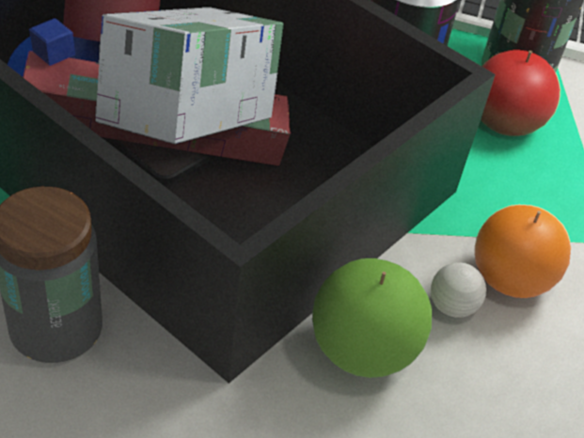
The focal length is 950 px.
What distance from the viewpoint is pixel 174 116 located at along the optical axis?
23.44 inches

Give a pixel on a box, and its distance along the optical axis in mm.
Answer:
[186, 71], 590 mm

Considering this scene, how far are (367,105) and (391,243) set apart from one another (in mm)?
123

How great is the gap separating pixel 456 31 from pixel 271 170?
275 mm

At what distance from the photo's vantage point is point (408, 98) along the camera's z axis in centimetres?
73.1

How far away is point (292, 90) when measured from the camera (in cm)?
82.3

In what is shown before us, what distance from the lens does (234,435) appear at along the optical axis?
0.596 m

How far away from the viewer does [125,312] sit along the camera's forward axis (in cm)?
65.2

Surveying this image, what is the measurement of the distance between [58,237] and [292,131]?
28.9 cm

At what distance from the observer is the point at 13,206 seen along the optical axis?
1.836 ft

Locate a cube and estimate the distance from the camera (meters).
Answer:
(52, 41), 0.696 meters

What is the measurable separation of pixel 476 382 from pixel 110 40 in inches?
12.99

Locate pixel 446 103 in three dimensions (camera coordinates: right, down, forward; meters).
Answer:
(0.105, -0.078, 0.649)

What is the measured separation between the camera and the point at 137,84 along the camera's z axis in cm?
60.3

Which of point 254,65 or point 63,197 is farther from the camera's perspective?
point 254,65

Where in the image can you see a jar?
(48, 273)

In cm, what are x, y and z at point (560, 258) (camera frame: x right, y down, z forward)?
(18.6, 2.7, 65.9)

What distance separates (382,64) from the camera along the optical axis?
73.2cm
